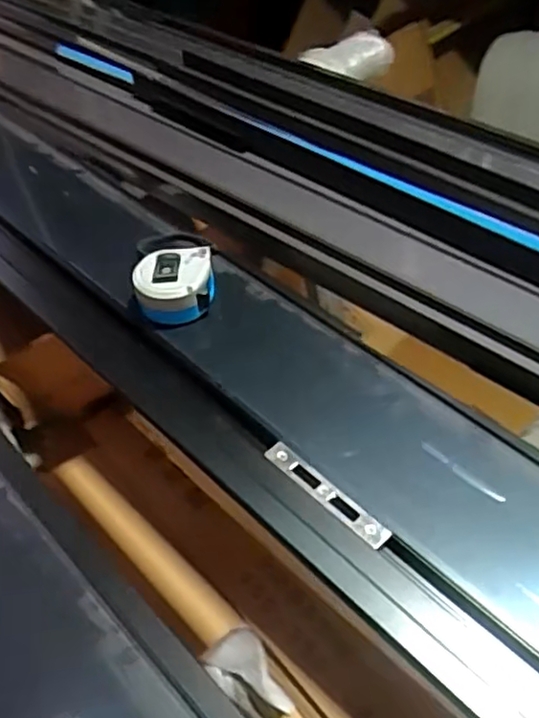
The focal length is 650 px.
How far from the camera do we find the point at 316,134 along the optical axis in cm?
81.3

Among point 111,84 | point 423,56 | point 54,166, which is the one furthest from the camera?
point 423,56

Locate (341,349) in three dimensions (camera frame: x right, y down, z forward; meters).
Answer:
(0.059, -0.007, 0.534)

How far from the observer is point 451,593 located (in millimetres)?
408

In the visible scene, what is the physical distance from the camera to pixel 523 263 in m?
0.63

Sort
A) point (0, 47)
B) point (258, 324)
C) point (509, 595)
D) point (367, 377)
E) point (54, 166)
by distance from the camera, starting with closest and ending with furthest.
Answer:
point (509, 595) → point (367, 377) → point (258, 324) → point (54, 166) → point (0, 47)

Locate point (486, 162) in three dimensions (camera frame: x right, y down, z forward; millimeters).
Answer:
(250, -226, 761)

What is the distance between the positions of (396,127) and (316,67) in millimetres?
264

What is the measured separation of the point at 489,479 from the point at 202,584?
90.5 centimetres

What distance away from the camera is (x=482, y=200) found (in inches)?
27.35

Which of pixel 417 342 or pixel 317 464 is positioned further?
pixel 417 342

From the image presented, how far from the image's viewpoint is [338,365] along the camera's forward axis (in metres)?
0.52

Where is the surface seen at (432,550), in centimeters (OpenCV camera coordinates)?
(10.5, 12.4, 41.6)

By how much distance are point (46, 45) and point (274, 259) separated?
0.67 m

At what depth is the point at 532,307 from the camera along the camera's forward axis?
592 millimetres

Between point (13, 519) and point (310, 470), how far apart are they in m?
0.23

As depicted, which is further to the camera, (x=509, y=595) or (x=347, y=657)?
(x=347, y=657)

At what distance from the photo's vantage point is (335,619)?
1126 mm

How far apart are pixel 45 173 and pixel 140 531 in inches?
31.10

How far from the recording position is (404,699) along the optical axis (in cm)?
104.8

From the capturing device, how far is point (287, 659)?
1.14 meters

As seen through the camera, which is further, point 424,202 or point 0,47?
point 0,47

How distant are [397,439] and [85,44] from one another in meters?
0.89
